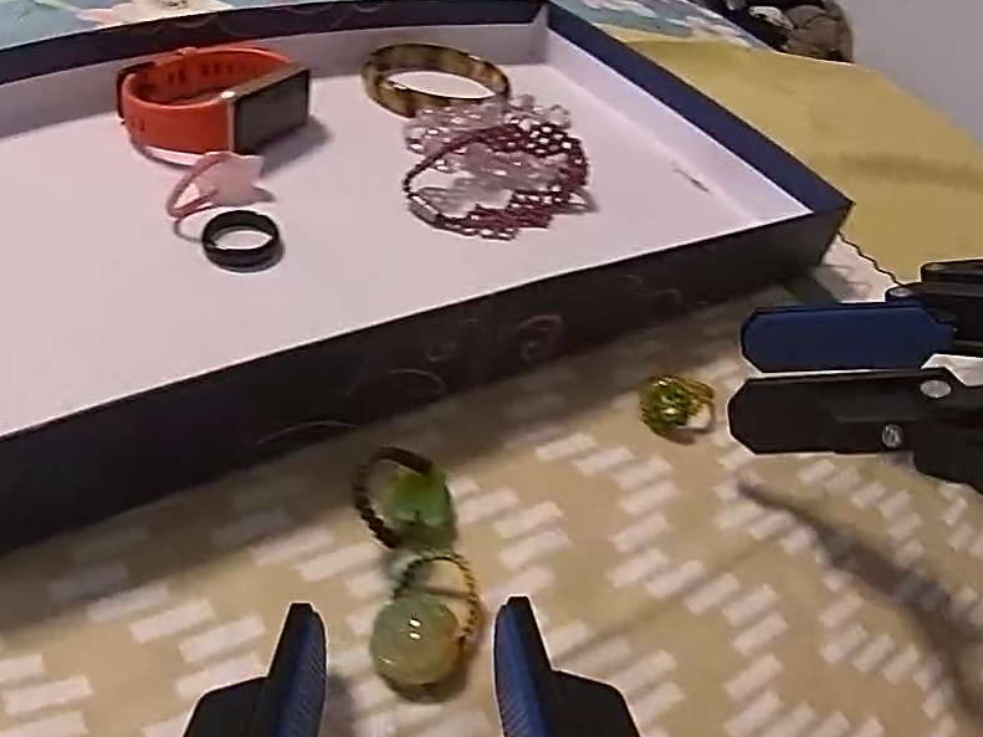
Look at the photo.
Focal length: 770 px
<question>When the green pendant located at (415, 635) and the orange watch are slid together sideways, which edge of the orange watch makes contact, right or left? Return JSON.</question>
<answer>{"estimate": "right"}</answer>
<question>Is it true that the green pendant is closer to the camera than the orange watch? Return JSON.</question>
<answer>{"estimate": "yes"}</answer>
<question>To get the orange watch more centred, should the arm rotate the camera a bit right? Return JSON.</question>
<answer>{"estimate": "no"}</answer>
<question>In a depth visualization where nearer surfaces are drawn brighter, which would appear brighter, the orange watch or the green pendant? Return JSON.</question>
<answer>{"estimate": "the green pendant"}</answer>
<question>If a waterline drawn on the image rose steadily from its bottom edge, which of the orange watch or the green pendant would it reach last? Return JSON.</question>
<answer>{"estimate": "the orange watch"}</answer>
